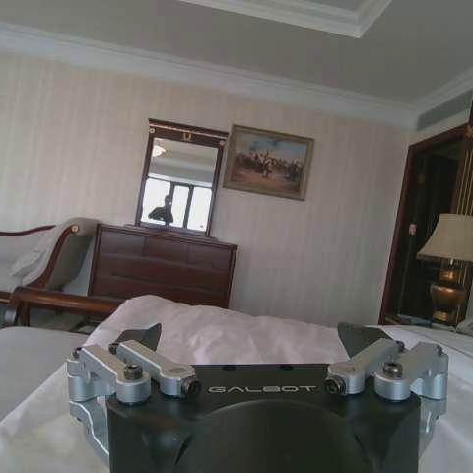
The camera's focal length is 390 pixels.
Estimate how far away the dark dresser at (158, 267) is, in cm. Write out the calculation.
Real size ≈ 113.9 cm
Edges: (93, 258), (232, 278)
Apparent size = √((232 - 93)² + (278 - 258)²) = 140 px
Distance from the camera = focal length · real size / apparent size = 390 · 113.9 / 140 = 317.3 cm
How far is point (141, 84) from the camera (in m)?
3.597
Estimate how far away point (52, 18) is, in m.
3.172
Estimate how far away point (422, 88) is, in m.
3.430
